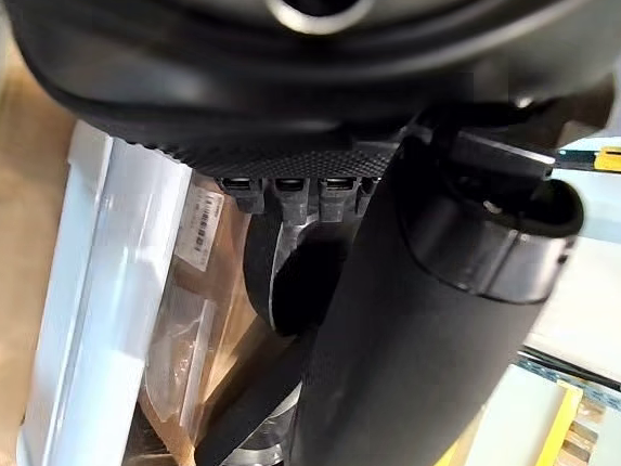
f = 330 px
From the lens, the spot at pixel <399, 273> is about 6 cm away.
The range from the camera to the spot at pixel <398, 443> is 7 cm.
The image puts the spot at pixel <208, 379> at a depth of 29 cm.
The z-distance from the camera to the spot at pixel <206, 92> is 5 cm.
